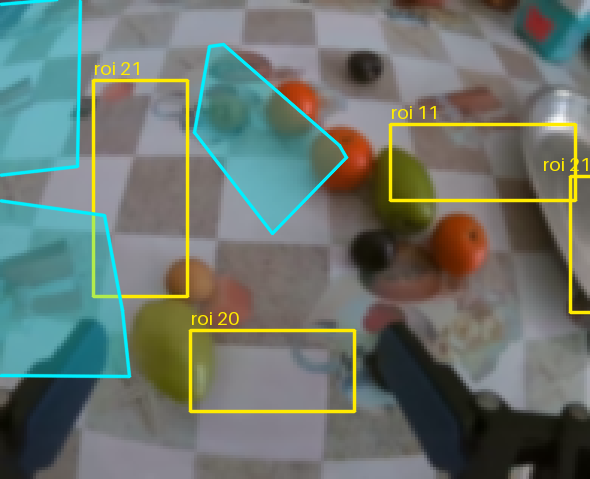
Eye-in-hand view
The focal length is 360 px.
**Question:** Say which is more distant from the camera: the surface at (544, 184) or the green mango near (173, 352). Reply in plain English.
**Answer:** The surface at (544, 184) is further.

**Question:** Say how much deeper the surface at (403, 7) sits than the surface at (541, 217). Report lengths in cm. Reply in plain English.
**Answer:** Roughly 9.5 centimeters farther from the camera.

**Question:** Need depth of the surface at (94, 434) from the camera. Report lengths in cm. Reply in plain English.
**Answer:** Looks like 15.9 centimeters.

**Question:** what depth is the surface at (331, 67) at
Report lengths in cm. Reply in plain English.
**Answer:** It's roughly 28.0 centimeters from the lens.

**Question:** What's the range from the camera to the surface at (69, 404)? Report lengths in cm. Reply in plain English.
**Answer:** 7.4 centimeters, roughly.

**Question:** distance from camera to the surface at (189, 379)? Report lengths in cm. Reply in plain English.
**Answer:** Maybe 15.4 centimeters.

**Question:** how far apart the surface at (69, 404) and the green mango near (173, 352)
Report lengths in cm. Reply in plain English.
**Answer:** About 8.1 centimeters, straight-line.

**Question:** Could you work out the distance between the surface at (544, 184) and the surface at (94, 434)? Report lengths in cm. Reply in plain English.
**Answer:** Roughly 36.6 centimeters in a straight line.

